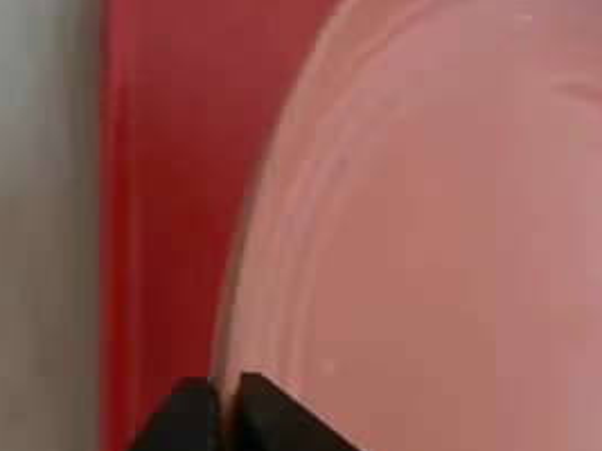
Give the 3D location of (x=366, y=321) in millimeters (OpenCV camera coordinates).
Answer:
(12, 18, 143)

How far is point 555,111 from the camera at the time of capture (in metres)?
0.173

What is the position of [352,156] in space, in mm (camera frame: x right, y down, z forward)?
(9, -13, 145)

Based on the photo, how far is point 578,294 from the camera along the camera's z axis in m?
0.172

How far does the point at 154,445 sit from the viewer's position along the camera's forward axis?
0.076m

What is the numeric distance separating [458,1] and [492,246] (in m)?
0.050

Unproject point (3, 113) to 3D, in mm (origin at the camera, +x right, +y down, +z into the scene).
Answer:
(-84, -32, 197)

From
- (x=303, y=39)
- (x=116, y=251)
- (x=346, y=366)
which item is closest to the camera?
(x=346, y=366)

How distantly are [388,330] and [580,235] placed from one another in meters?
0.054

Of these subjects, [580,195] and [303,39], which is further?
[303,39]

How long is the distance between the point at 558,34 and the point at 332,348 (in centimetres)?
8.6

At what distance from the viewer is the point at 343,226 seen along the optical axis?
14.3 centimetres

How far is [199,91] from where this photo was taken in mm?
243

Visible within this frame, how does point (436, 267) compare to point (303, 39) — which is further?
point (303, 39)

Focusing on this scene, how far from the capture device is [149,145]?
228mm

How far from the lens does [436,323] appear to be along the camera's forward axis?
15.2 centimetres

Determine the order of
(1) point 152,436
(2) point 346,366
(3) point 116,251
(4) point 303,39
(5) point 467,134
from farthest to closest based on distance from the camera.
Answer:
(4) point 303,39, (3) point 116,251, (5) point 467,134, (2) point 346,366, (1) point 152,436

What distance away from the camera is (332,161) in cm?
14.2

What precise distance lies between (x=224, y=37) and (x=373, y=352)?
14.5 centimetres

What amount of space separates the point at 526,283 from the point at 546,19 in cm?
5.6

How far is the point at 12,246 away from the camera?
0.196 m

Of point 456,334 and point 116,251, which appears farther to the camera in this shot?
point 116,251

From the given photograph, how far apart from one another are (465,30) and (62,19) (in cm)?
11.7
